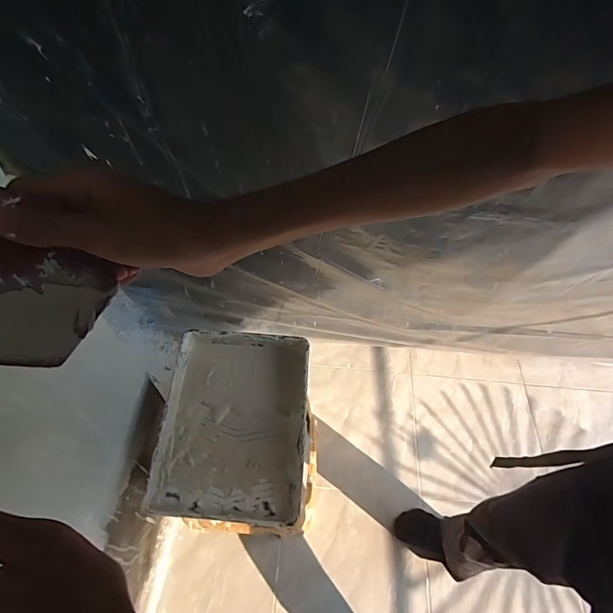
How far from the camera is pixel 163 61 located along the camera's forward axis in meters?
0.449

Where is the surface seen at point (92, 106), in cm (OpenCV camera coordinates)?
(-29.3, -27.3, 52.0)

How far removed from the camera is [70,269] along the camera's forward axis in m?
0.228

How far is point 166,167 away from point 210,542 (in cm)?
96.0

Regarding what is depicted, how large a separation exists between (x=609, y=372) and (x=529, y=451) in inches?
18.61

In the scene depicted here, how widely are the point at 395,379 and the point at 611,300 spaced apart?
25.23 inches

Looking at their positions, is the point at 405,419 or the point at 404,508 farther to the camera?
the point at 405,419

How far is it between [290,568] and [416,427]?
1.774 ft

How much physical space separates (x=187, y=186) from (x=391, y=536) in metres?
1.030

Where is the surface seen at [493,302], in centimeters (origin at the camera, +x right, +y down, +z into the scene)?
(45.0, -0.9, 91.2)

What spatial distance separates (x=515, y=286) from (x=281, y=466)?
2.007 feet

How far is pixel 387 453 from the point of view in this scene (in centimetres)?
116.3

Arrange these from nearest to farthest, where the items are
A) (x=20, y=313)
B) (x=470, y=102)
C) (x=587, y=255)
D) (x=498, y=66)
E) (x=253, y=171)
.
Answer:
(x=20, y=313), (x=498, y=66), (x=470, y=102), (x=253, y=171), (x=587, y=255)

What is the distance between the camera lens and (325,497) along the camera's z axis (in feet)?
3.606

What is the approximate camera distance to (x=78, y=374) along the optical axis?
575 millimetres

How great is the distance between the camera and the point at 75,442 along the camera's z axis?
56.7cm

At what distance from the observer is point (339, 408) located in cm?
125.3

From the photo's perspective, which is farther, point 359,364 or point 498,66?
point 359,364

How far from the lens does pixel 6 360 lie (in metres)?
0.209

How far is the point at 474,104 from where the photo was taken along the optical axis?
1.628ft

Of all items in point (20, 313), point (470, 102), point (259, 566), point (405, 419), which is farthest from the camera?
point (405, 419)

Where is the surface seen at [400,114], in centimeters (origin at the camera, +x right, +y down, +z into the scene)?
(12.5, -25.7, 50.6)
